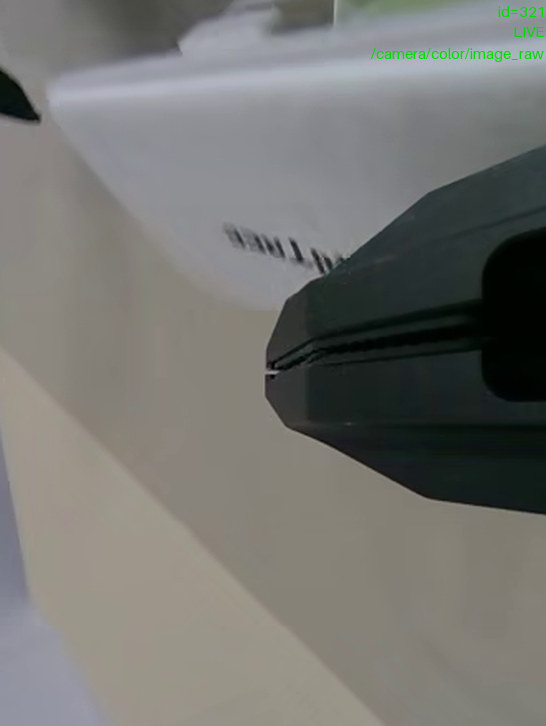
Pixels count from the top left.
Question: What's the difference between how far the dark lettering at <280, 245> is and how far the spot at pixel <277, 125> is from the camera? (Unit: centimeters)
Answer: 2.8 cm

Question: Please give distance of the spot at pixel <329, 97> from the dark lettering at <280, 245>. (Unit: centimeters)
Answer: 4.7 cm

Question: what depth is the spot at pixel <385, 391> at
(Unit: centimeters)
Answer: 6.6 cm

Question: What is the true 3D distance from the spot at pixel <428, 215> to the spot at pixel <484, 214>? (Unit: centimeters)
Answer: 0.6 cm

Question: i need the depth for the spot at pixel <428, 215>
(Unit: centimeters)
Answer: 6.8 cm

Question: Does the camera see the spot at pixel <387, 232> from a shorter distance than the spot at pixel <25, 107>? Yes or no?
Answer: yes

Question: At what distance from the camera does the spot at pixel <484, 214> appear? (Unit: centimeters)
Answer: 6.3 cm

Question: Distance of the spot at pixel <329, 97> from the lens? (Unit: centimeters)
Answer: 11.2 cm

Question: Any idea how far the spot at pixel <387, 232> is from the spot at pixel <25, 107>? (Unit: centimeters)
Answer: 25.3 cm

